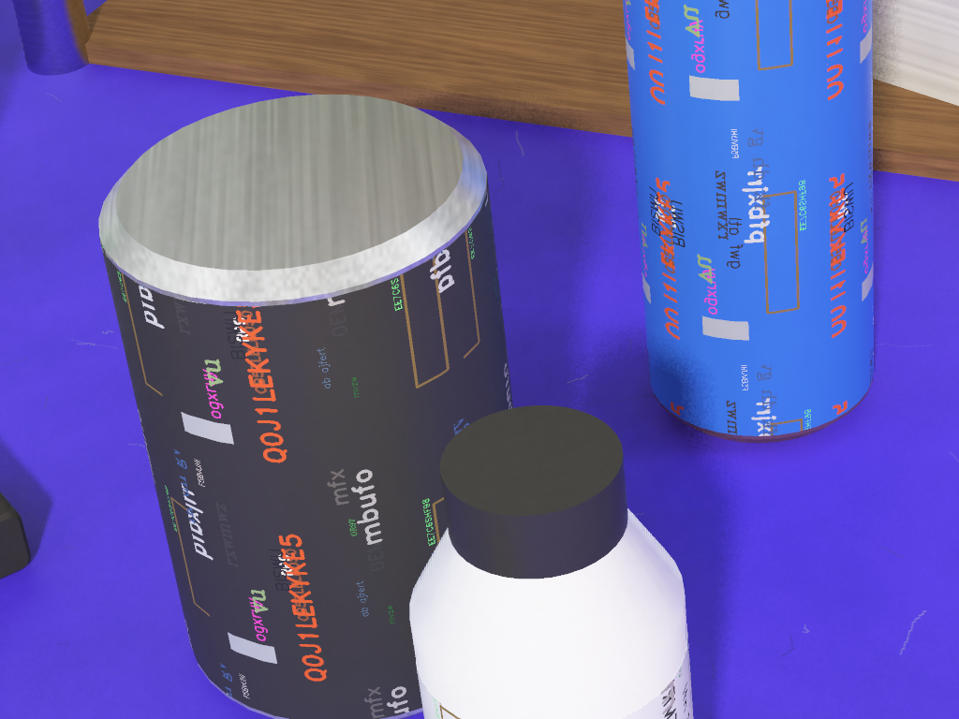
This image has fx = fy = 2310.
the bottle located at <547, 581> z-depth: 372 mm.
the spot at <461, 23> range from camera: 718 mm.
the bottle located at <547, 581> ↔ the can located at <306, 381> distance: 69 mm.
the can located at <306, 381> camera range: 416 mm.
greater camera distance (the spot at <250, 39>, the spot at <754, 15>): The spot at <250, 39>.
camera range to the spot at <214, 563>: 450 mm.
